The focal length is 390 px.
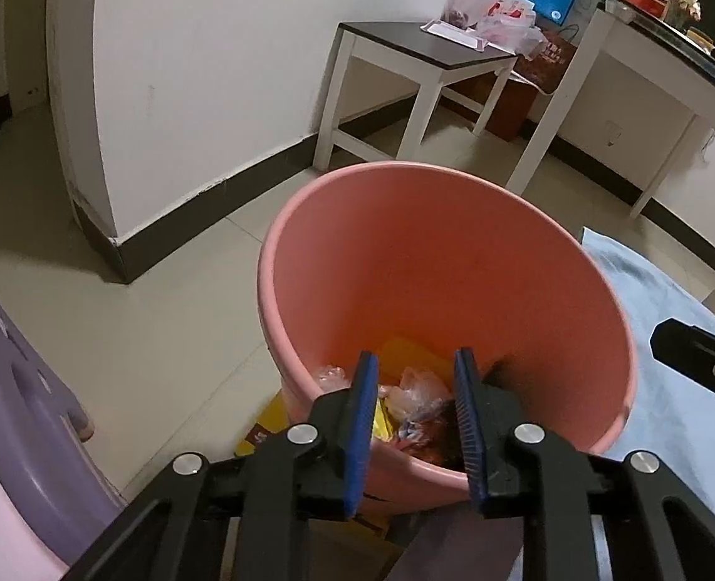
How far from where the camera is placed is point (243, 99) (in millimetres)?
731

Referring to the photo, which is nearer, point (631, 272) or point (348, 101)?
point (631, 272)

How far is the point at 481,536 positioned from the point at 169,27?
0.738m

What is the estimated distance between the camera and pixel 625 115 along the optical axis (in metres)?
1.370

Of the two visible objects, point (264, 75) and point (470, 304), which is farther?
point (264, 75)

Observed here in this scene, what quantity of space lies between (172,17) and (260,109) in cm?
35.9

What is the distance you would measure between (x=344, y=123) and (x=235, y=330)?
771mm

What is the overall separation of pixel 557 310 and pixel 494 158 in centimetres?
142.4

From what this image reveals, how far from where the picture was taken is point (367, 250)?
293mm

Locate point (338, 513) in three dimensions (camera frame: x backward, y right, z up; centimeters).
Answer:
(-6.9, -0.5, -4.5)

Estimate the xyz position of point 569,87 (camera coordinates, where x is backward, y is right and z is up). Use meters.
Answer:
(-0.589, 0.400, 0.394)

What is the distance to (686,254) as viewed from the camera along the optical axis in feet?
4.771

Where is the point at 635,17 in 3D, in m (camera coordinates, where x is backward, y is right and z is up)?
(-0.369, 0.420, 0.429)

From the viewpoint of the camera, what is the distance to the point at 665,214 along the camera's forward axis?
1.493 meters

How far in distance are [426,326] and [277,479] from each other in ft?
0.992

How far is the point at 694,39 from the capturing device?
526mm

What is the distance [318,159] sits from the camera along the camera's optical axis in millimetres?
1112

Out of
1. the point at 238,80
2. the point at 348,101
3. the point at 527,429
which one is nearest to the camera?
the point at 527,429

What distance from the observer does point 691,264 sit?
4.633 feet

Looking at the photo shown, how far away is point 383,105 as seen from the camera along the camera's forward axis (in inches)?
51.66

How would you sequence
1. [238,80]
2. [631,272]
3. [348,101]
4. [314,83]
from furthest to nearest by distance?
[348,101] > [314,83] > [238,80] > [631,272]

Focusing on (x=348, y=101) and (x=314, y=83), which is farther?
(x=348, y=101)

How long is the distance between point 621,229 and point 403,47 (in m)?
1.284
